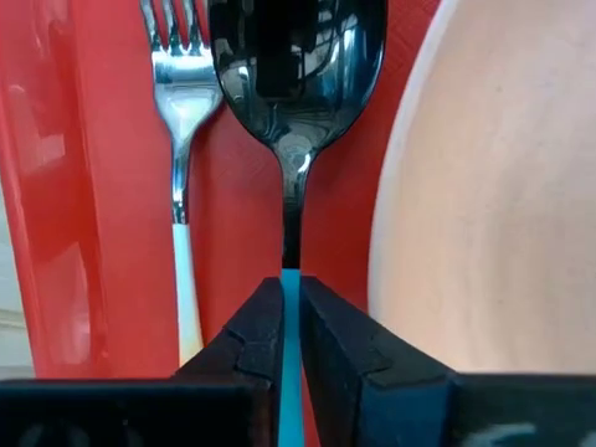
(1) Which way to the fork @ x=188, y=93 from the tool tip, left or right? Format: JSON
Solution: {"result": "left"}
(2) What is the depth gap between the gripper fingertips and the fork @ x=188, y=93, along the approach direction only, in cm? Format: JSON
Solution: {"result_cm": 3.4}
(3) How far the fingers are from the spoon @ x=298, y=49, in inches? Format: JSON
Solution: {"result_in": 2.4}
